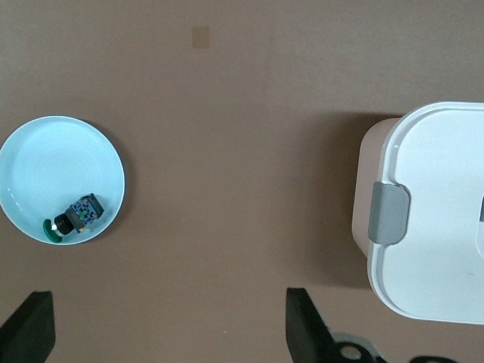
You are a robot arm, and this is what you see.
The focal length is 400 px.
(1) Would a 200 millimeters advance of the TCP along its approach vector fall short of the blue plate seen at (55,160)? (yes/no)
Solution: yes
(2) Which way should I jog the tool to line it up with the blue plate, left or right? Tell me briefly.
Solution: Left, I think.
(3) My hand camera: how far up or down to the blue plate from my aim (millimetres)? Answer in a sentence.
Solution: You need 11 millimeters up.
